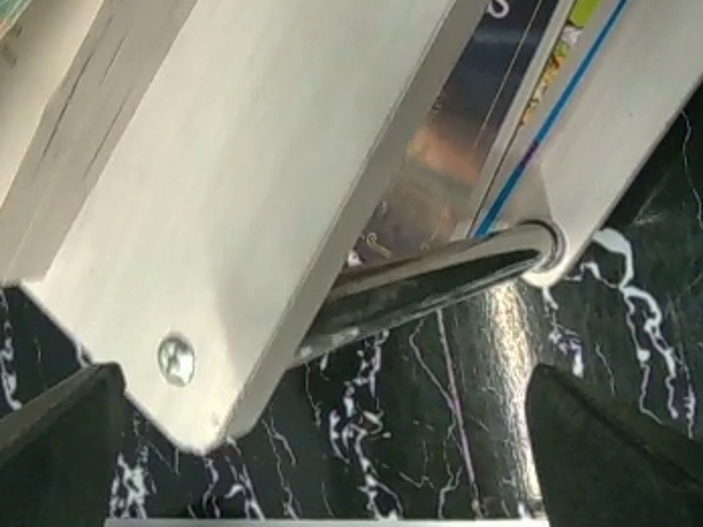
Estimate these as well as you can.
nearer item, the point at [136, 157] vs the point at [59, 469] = the point at [59, 469]
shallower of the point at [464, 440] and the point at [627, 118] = the point at [627, 118]
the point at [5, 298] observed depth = 78.2 centimeters
